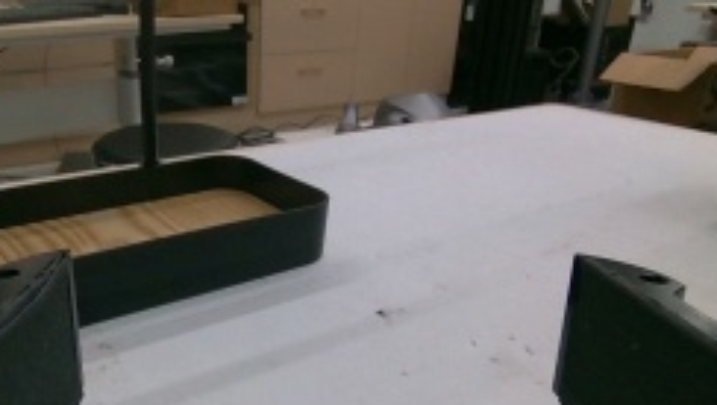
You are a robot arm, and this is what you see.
Q1. what is the distance from camera to the surface at column 312, row 127 minus the distance to the surface at column 621, row 250
Answer in a sentence.
A1. From the camera, the surface at column 312, row 127 is more distant than the surface at column 621, row 250 by 9.4 ft.

Q2. how far is it the surface at column 333, row 112 to the surface at column 74, row 60
Reply in plain English.
A2. Straight-line distance, the surface at column 333, row 112 to the surface at column 74, row 60: 5.4 ft.

Q3. Which is closest to the camera between the surface at column 74, row 60 and the surface at column 580, row 22? Answer in a sentence.
A3. Looking at the surface at column 74, row 60 and the surface at column 580, row 22, the camera sits closer to the surface at column 74, row 60.

Q4. What distance separates the surface at column 580, row 22 from the surface at column 265, row 63? Answer in a sentence.
A4. distance from the surface at column 580, row 22 to the surface at column 265, row 63 is roughly 5.7 ft

